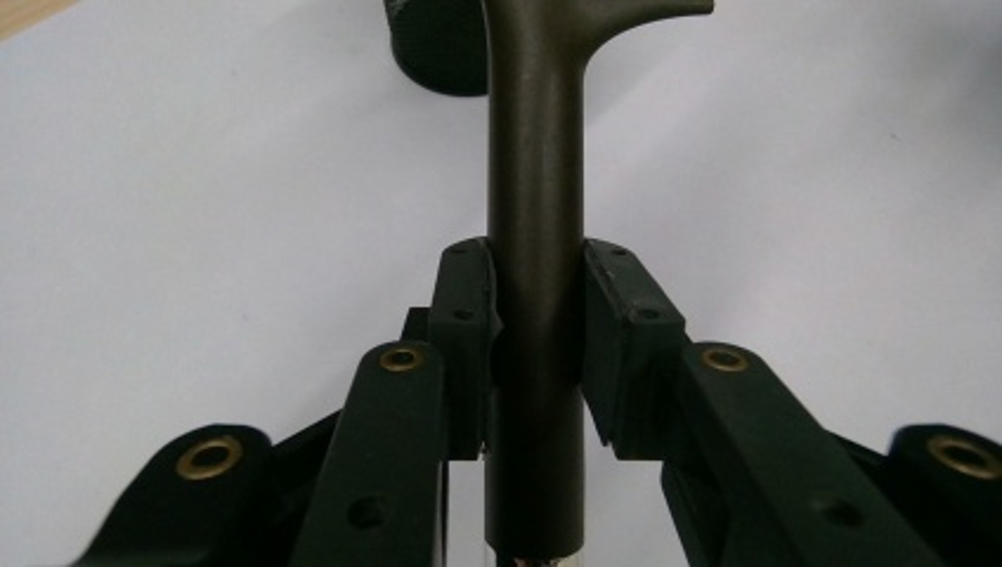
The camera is 19.5 cm above the table.
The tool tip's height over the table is 9.0 cm.
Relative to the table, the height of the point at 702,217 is 0.0 cm.
